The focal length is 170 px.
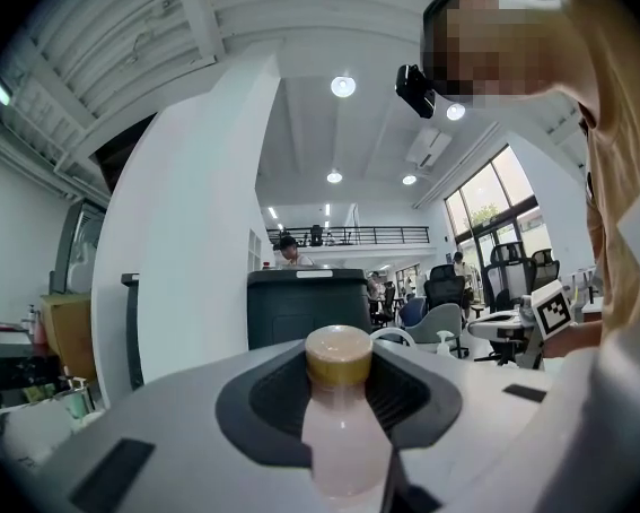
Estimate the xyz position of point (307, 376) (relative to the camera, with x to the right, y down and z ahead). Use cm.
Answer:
(-0.8, 6.6, 8.2)

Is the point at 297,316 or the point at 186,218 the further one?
the point at 297,316

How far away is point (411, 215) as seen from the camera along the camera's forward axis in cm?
591.5

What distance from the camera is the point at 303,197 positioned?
5.749 meters

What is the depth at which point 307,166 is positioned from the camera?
526.0 cm

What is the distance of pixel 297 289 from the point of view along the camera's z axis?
25.00 inches

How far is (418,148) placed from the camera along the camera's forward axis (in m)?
3.942

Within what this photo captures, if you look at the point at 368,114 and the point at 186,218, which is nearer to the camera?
the point at 186,218

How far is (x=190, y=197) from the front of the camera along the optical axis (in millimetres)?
376

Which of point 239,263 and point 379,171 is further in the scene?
point 379,171

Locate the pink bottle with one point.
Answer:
(341, 440)

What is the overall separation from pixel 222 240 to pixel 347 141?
5.127 m

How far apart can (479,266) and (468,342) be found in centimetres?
384.4

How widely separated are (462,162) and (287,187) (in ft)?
18.340

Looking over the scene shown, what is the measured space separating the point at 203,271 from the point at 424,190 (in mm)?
6889

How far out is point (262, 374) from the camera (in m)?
0.054

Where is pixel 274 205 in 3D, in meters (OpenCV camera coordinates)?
(-1.574, -1.778, 5.728)

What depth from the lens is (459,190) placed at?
4.556m
